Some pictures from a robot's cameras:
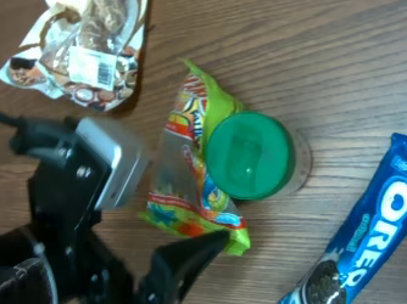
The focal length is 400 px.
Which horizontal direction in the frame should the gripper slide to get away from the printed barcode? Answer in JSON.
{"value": "right"}

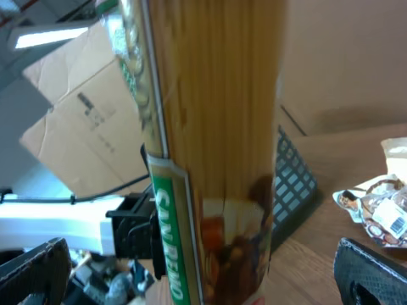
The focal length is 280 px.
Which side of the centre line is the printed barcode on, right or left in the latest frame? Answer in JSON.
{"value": "right"}

